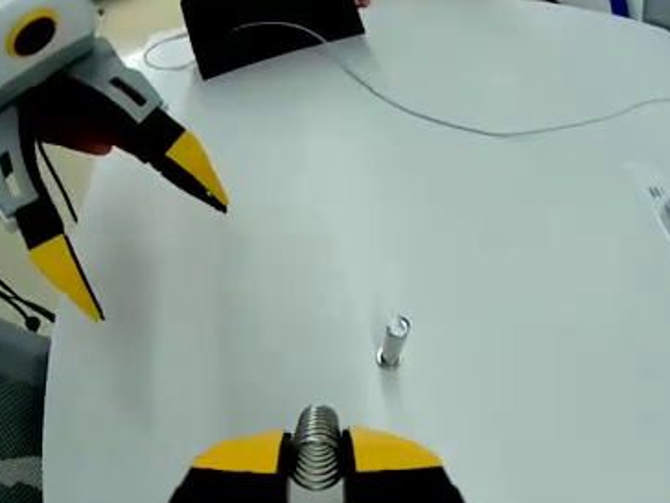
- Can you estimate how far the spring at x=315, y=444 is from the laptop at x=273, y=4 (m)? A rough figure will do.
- ~0.46 metres
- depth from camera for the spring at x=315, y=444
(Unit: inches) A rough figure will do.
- Looks like 4 inches.
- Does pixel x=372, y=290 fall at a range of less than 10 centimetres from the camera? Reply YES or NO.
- NO
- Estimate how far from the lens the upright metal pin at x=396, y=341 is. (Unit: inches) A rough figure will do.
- Looks like 8 inches.
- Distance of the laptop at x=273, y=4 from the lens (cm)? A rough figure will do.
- That's 39 centimetres.
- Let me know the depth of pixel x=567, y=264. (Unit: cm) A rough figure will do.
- Depth: 27 centimetres.
